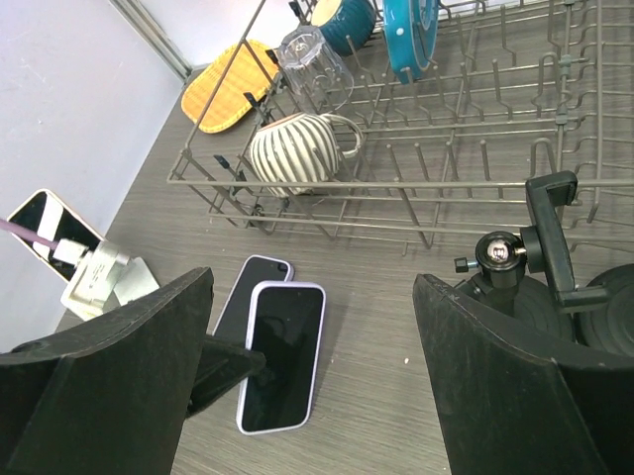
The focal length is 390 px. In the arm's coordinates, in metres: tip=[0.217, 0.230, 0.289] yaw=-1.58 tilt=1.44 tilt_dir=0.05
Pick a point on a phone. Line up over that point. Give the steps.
Phone: pixel (287, 311)
Going straight down, the gripper lands at: (443, 395)
Gap right in the image ≈ -0.134 m
Gap up in the image ≈ 0.083 m
Image right, in the arm's axes = (cos(yaw), sin(yaw)) = (cos(-1.58), sin(-1.58)) = (-0.009, -1.000)
Image up, in the arm's axes = (-sin(yaw), cos(yaw)) = (1.000, -0.009)
Move = gap right × image right + gap up × image up = -0.134 × (-0.009, -1.000) + 0.083 × (1.000, -0.009) = (0.084, 0.133) m
New position = tip + move = (0.217, 0.230) + (0.084, 0.133) = (0.301, 0.363) m
Length of the move = √(0.084² + 0.133²) = 0.157 m
Lined up already (within 0.02 m)? 0.157 ≥ 0.02, so no
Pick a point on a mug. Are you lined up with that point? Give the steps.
Mug: pixel (282, 147)
Going straight down, the gripper lands at: (443, 395)
Gap right in the image ≈ -0.100 m
Gap up in the image ≈ 0.227 m
Image right, in the arm's axes = (cos(yaw), sin(yaw)) = (cos(-1.58), sin(-1.58)) = (-0.009, -1.000)
Image up, in the arm's axes = (-sin(yaw), cos(yaw)) = (1.000, -0.009)
Move = gap right × image right + gap up × image up = -0.100 × (-0.009, -1.000) + 0.227 × (1.000, -0.009) = (0.228, 0.098) m
New position = tip + move = (0.217, 0.230) + (0.228, 0.098) = (0.445, 0.328) m
Length of the move = √(0.228² + 0.098²) = 0.248 m
Lined up (within 0.02 m)? 0.248 ≥ 0.02, so no
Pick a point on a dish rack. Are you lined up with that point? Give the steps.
Dish rack: pixel (525, 96)
Going straight down, the gripper lands at: (443, 395)
Gap right in the image ≈ 0.153 m
Gap up in the image ≈ 0.324 m
Image right, in the arm's axes = (cos(yaw), sin(yaw)) = (cos(-1.58), sin(-1.58)) = (-0.009, -1.000)
Image up, in the arm's axes = (-sin(yaw), cos(yaw)) = (1.000, -0.009)
Move = gap right × image right + gap up × image up = 0.153 × (-0.009, -1.000) + 0.324 × (1.000, -0.009) = (0.323, -0.156) m
New position = tip + move = (0.217, 0.230) + (0.323, -0.156) = (0.540, 0.074) m
Length of the move = √(0.323² + (-0.156)²) = 0.359 m
Lined up (within 0.02 m)? 0.359 ≥ 0.02, so no
